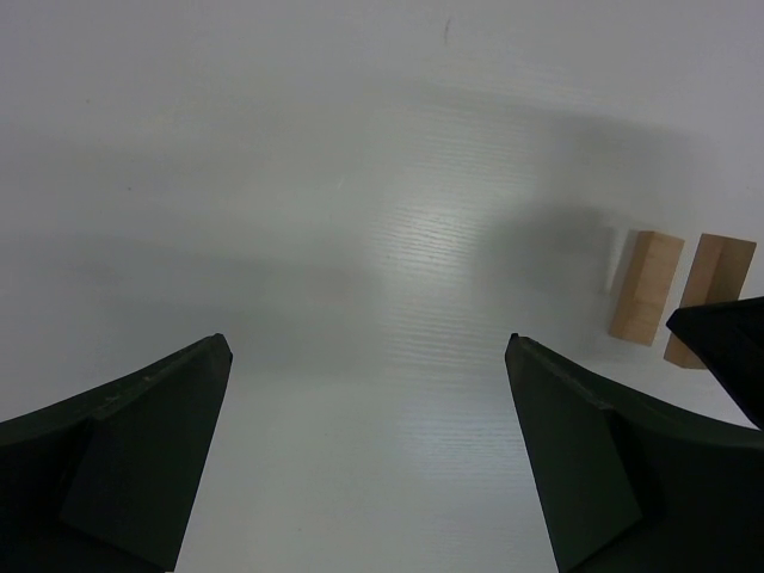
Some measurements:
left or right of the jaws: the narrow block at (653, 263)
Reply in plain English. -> I'm going with right.
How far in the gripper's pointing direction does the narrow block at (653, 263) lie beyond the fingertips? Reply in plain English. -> Estimated 0.128 m.
